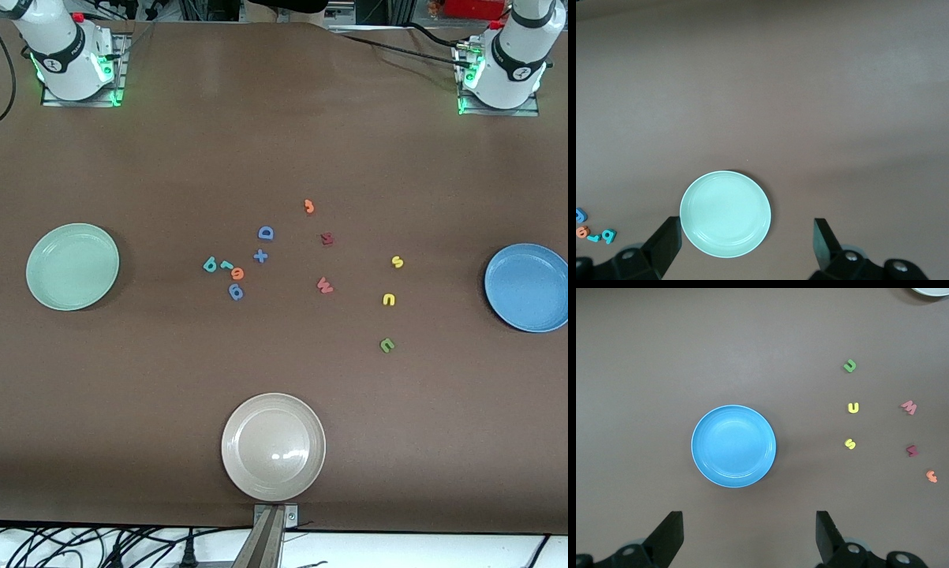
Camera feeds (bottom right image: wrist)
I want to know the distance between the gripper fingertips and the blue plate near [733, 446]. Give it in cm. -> 38.6 cm.
